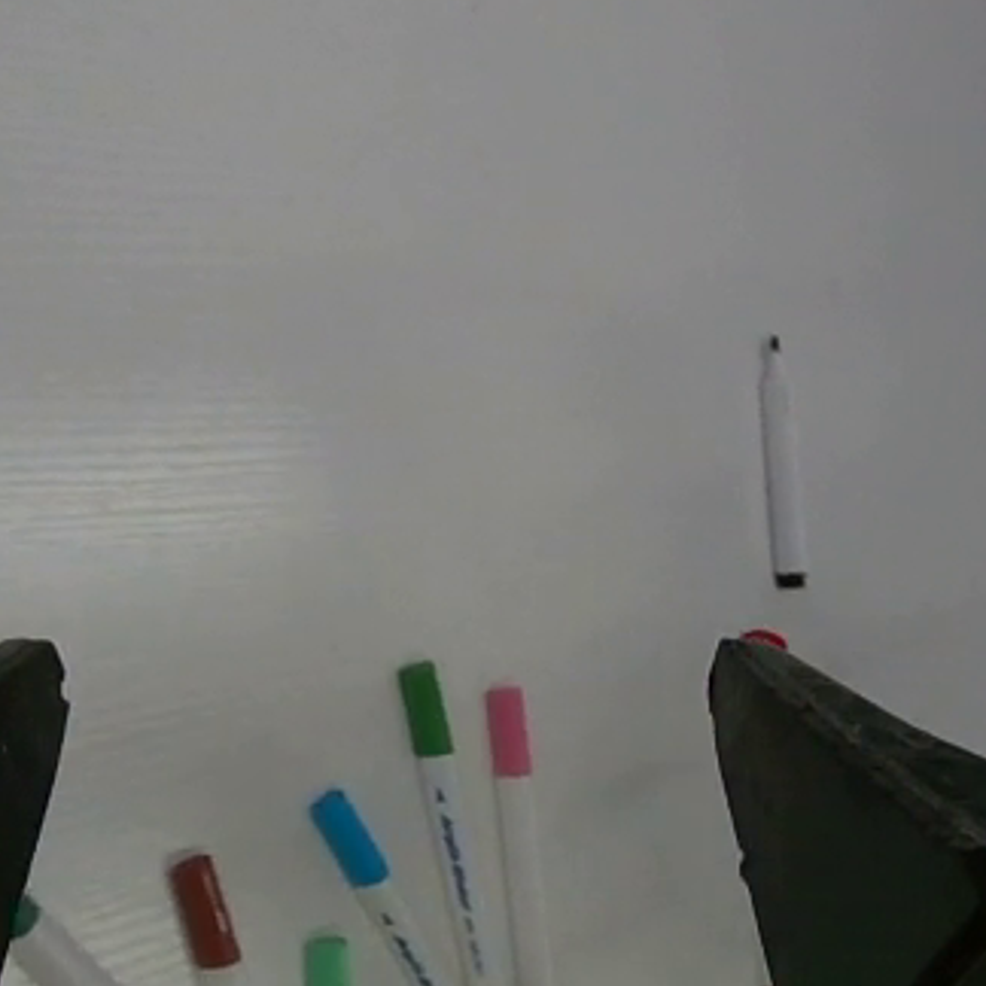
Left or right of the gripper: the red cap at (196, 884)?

left

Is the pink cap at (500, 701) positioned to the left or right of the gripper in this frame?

right

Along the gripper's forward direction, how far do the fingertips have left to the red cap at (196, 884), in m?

~0.051 m

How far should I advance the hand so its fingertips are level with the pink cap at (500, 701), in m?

~0.131 m

